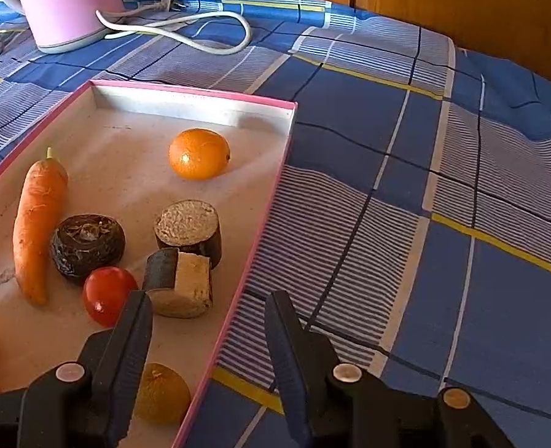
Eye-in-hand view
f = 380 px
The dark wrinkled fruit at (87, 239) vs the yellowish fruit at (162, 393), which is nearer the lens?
yellowish fruit
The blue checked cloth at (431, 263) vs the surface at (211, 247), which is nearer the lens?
surface at (211, 247)
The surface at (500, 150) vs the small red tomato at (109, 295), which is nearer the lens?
small red tomato at (109, 295)
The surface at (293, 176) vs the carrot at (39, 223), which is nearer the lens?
carrot at (39, 223)
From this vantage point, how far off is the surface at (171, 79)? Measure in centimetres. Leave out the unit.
34.0
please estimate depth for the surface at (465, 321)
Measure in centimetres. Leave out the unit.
19.0
